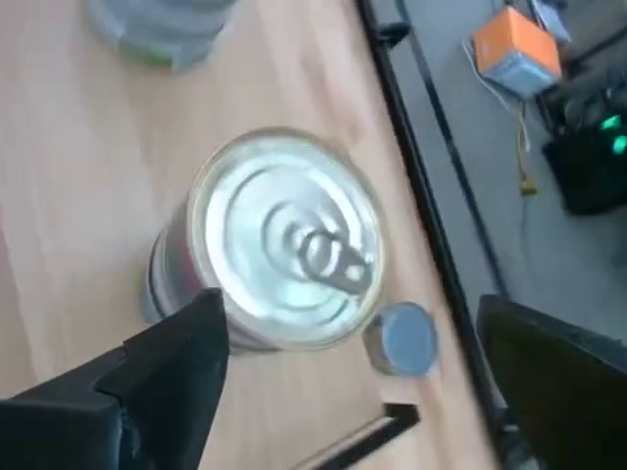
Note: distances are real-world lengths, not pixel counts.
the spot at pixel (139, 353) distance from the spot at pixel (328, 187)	14.2 cm
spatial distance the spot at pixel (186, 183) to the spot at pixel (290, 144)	10.3 cm
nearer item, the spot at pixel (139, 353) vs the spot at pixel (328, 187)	the spot at pixel (139, 353)
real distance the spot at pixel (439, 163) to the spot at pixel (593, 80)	143.6 cm
